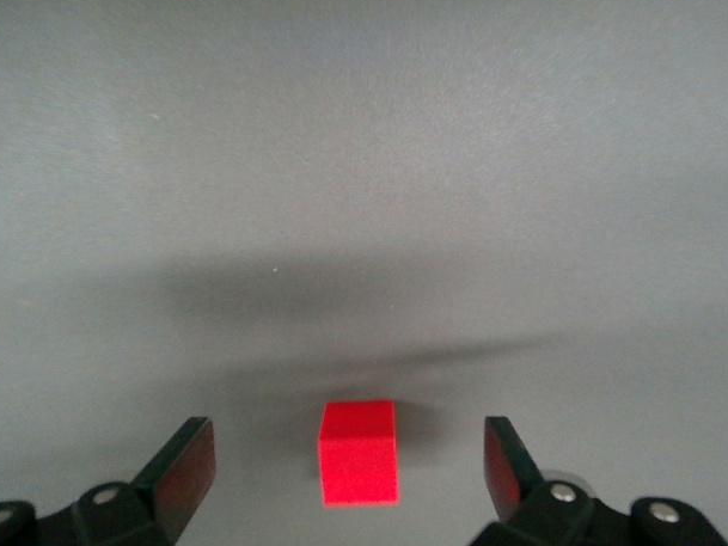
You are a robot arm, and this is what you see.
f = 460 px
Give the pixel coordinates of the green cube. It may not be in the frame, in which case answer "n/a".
n/a

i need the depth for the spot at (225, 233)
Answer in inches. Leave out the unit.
8.8

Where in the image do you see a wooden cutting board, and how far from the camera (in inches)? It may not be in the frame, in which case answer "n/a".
n/a

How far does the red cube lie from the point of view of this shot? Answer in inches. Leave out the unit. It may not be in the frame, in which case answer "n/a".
8.0

